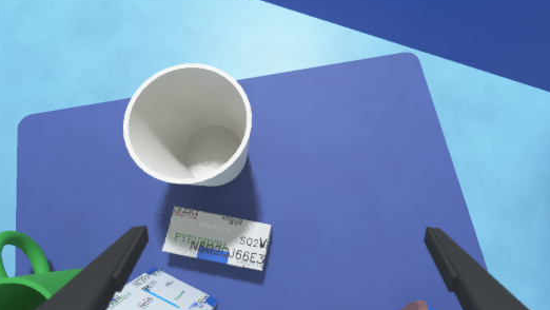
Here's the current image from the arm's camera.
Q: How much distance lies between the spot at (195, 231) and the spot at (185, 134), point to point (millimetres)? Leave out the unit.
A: 86
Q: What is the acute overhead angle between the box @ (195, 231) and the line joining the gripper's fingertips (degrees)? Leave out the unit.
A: 11
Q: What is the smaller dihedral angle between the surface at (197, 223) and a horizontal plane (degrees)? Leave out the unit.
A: 0
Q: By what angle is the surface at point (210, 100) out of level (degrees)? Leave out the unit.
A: 82
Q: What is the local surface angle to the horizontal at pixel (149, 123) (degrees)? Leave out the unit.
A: 82
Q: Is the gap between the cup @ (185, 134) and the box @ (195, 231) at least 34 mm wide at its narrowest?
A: No
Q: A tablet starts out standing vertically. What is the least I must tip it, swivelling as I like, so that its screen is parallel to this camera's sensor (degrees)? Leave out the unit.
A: 77
